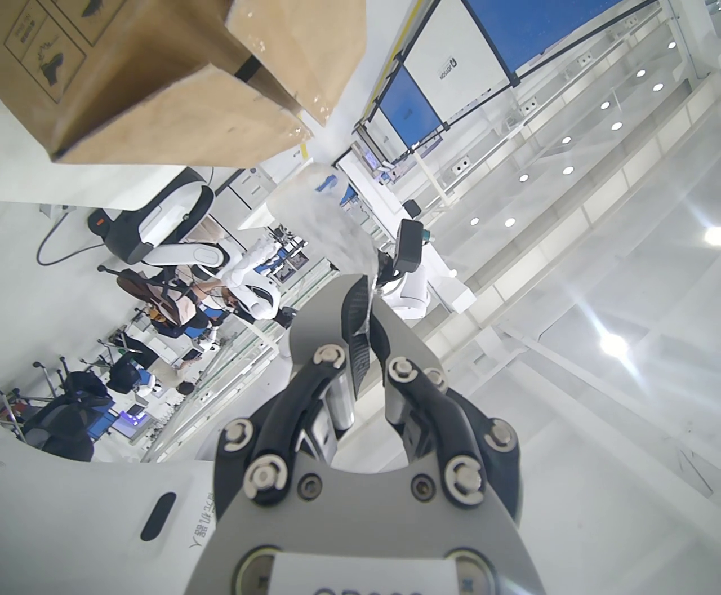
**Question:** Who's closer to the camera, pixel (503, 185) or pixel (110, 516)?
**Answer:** pixel (110, 516)

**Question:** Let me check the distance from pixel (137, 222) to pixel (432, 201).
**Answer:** around 21.7 feet

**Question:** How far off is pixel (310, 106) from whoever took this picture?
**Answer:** around 1.0 feet

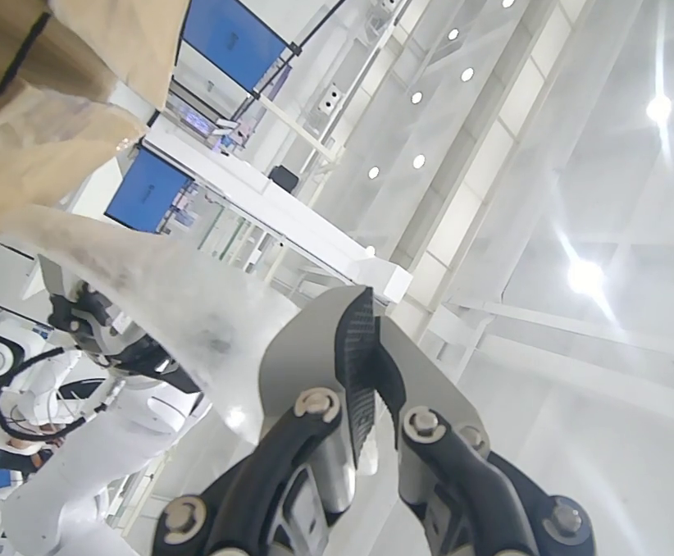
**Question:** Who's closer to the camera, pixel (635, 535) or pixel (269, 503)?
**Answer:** pixel (269, 503)

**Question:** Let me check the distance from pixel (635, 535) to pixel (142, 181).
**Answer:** around 26.2 feet

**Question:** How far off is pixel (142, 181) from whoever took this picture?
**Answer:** around 20.9 feet

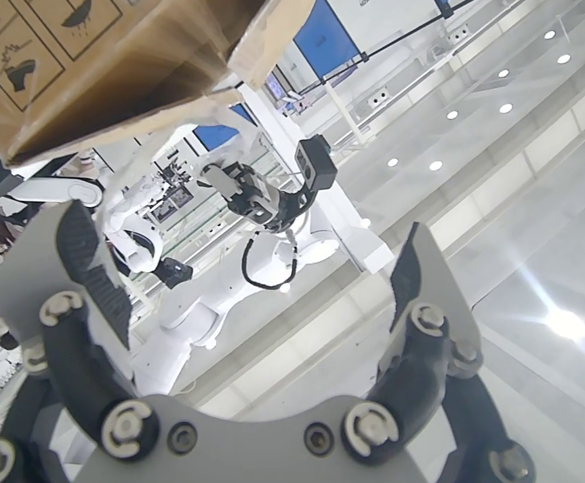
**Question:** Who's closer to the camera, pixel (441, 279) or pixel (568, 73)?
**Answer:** pixel (441, 279)

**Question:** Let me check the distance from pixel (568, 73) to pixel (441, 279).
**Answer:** around 26.2 feet

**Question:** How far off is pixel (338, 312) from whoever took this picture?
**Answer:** around 22.0 feet

